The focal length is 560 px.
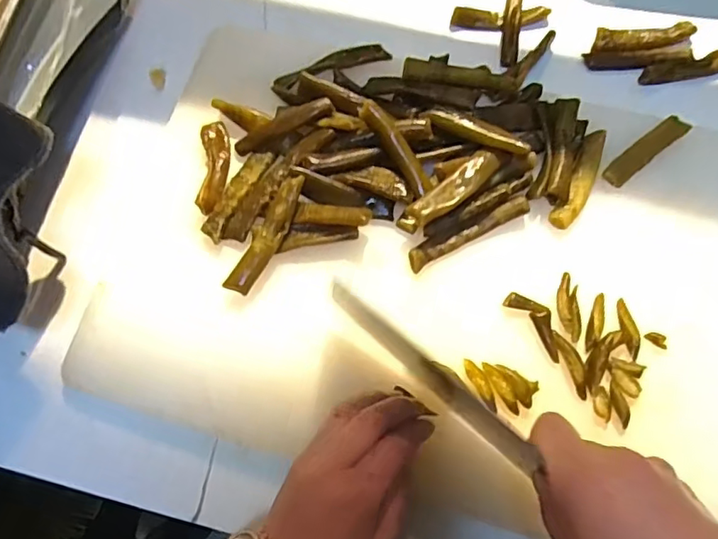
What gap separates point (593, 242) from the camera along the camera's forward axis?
41.2 cm

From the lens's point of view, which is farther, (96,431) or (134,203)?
(134,203)

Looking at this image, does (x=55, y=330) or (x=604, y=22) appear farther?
(x=604, y=22)

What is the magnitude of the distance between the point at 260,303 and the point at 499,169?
0.654ft

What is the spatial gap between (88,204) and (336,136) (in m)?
0.212

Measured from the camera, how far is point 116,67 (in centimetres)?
49.6

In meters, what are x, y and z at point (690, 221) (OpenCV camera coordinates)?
(0.249, -0.036, 0.421)

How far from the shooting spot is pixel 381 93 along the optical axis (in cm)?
44.4

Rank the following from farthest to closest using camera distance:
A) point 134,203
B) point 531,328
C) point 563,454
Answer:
point 134,203 > point 531,328 > point 563,454

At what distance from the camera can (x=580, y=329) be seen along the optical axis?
388 millimetres

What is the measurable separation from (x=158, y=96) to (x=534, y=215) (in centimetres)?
33.7

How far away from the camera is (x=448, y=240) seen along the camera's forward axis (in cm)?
40.9

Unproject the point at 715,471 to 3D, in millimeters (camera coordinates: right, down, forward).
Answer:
(234, 133, 369)

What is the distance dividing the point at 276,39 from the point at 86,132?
0.607ft

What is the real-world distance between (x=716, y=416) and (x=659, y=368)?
4.5cm

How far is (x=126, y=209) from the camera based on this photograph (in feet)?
1.451

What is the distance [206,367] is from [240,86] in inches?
9.81

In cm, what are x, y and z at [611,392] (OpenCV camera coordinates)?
(16.9, 8.2, 37.5)

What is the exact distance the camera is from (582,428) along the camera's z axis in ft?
1.232

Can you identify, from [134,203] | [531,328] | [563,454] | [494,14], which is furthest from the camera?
[494,14]

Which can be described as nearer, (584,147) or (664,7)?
(584,147)

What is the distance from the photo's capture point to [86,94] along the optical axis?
1.598 ft

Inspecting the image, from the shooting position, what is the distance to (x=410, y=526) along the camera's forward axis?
1.243 ft
